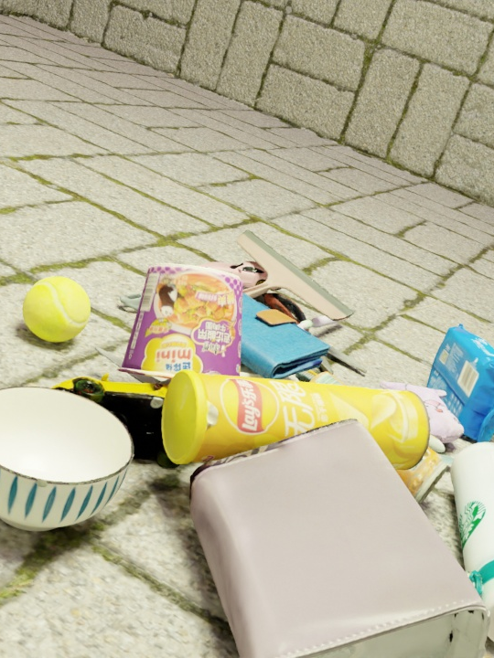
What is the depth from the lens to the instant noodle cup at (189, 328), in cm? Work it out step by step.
Edge pixels: (122, 361), (240, 360)
Real size across the line of sight ≈ 10.4 cm
Apparent size = √((240 − 122)² + (361 − 360)²) = 118 px
Focal length ≈ 840 px
Distance from the camera = focal length × real size ÷ apparent size = 840 × 10.4 ÷ 118 = 74.0 cm
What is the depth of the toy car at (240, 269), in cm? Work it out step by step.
Edge pixels: (205, 263), (249, 291)
Real size across the line of sight ≈ 7.2 cm
Apparent size = √((249 − 205)² + (291 − 263)²) = 52 px
Distance from the camera = focal length × real size ÷ apparent size = 840 × 7.2 ÷ 52 = 116.3 cm
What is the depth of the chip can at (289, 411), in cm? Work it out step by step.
Edge pixels: (162, 416), (429, 423)
Real size across the line of sight ≈ 21.5 cm
Apparent size = √((429 − 162)² + (423 − 416)²) = 267 px
Distance from the camera = focal length × real size ÷ apparent size = 840 × 21.5 ÷ 267 = 67.6 cm
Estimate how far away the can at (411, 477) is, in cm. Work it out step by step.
Edge pixels: (318, 372), (427, 496)
Real size across the line of sight ≈ 15.4 cm
Apparent size = √((427 − 318)² + (496 − 372)²) = 165 px
Distance from the camera = focal length × real size ÷ apparent size = 840 × 15.4 ÷ 165 = 78.4 cm
